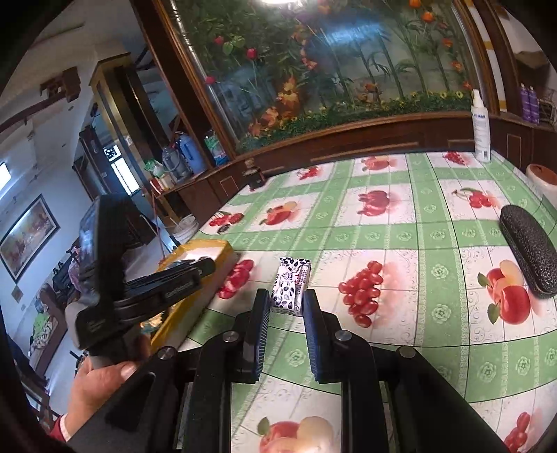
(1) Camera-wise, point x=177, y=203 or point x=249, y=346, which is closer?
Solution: point x=249, y=346
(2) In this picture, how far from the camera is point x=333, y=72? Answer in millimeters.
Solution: 908
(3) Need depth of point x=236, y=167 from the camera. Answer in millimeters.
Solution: 1487
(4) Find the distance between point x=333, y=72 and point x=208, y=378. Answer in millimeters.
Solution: 1333
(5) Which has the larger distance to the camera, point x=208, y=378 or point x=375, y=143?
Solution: point x=375, y=143
